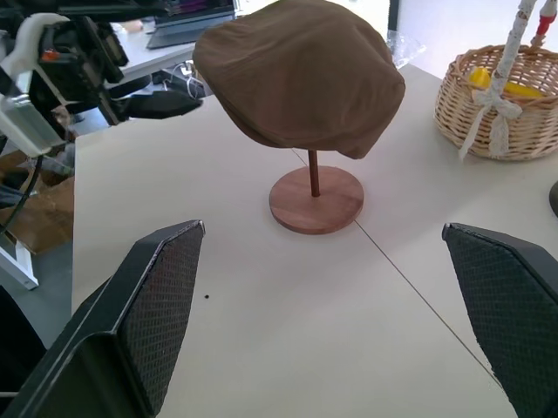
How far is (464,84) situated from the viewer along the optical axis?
499 mm

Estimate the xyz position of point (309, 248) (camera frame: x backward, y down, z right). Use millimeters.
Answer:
(-441, 49, 42)

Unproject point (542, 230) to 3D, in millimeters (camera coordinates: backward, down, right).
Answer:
(-414, 24, 320)

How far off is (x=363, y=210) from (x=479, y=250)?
40.0cm

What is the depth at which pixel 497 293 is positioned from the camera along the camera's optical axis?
0.256ft

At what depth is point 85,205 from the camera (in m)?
0.56

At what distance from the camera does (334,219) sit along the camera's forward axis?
0.46 meters

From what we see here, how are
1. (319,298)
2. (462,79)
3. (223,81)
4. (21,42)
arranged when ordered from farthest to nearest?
(462,79) → (319,298) → (223,81) → (21,42)

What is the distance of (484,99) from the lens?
1.524 feet

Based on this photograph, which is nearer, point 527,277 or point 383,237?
point 527,277

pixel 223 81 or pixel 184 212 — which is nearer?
pixel 223 81

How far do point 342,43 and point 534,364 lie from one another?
0.33 meters

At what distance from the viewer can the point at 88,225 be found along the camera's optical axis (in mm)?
523

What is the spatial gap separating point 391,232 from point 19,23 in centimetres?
41.4

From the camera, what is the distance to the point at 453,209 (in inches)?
17.96

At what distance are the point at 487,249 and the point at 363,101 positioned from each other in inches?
11.17

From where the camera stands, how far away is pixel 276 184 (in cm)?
52.3
